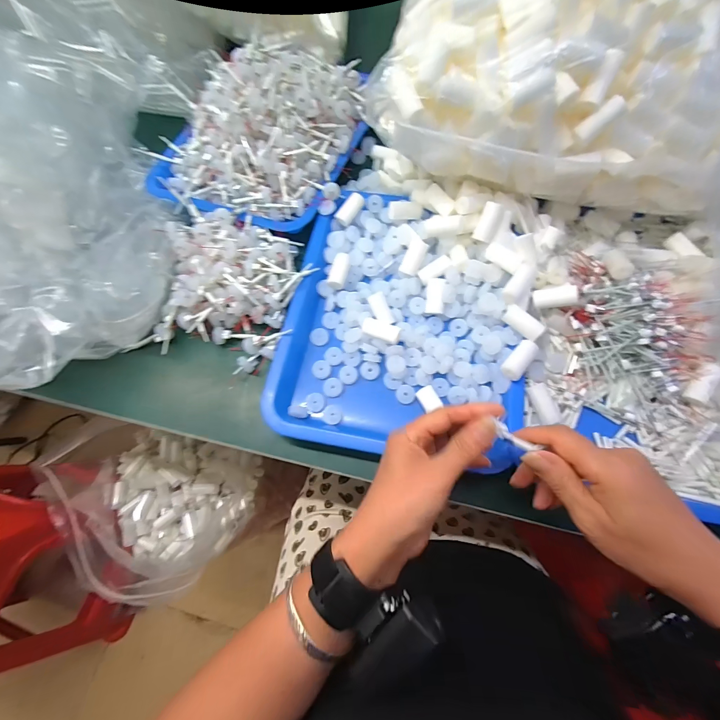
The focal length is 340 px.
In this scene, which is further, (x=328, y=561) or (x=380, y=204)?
(x=380, y=204)

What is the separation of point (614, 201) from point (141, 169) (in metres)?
0.62

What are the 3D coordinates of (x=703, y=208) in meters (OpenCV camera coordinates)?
(0.358, -0.158, 0.346)

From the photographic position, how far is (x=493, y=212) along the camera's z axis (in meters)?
0.36

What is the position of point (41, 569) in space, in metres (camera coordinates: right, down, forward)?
(-1.022, 0.670, 1.087)

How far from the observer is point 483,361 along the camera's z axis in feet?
1.23

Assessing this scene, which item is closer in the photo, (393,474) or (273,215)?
(393,474)

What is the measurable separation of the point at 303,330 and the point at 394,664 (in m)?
0.31

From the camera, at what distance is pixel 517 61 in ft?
0.98

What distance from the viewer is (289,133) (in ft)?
1.41

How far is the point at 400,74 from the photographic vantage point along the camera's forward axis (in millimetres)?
304

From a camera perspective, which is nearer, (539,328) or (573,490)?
(573,490)

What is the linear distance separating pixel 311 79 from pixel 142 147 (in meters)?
0.26

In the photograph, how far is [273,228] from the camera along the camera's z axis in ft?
1.40

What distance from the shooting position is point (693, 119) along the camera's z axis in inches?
12.00

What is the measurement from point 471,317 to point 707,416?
251 millimetres

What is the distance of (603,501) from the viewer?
22.0 centimetres

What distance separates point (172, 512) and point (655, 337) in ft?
2.60

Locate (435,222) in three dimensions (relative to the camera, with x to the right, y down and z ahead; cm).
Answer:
(8.7, -16.0, 38.9)

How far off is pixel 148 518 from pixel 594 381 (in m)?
0.78

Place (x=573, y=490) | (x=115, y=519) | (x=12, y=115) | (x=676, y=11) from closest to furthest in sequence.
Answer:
(x=573, y=490), (x=676, y=11), (x=12, y=115), (x=115, y=519)

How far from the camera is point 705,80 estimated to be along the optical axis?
0.29 metres

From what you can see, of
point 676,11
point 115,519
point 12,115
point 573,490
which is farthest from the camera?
point 115,519
